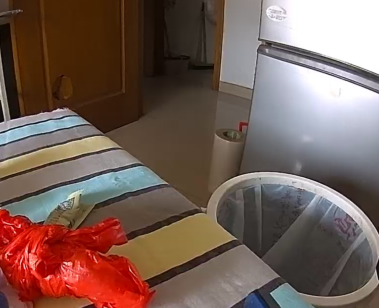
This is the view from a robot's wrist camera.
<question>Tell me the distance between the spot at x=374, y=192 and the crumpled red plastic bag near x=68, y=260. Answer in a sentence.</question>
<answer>The straight-line distance between the spot at x=374, y=192 and the crumpled red plastic bag near x=68, y=260 is 806 mm.</answer>
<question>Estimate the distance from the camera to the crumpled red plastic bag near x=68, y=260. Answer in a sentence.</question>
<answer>Judging by eye, the crumpled red plastic bag near x=68, y=260 is 152 mm from the camera.</answer>
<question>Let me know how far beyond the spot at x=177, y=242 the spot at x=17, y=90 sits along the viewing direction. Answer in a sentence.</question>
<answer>Subtracting the depth of the spot at x=177, y=242 from that of the spot at x=17, y=90 gives 901 mm.</answer>
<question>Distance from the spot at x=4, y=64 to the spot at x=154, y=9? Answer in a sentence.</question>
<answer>The distance of the spot at x=154, y=9 from the spot at x=4, y=64 is about 2135 mm.</answer>
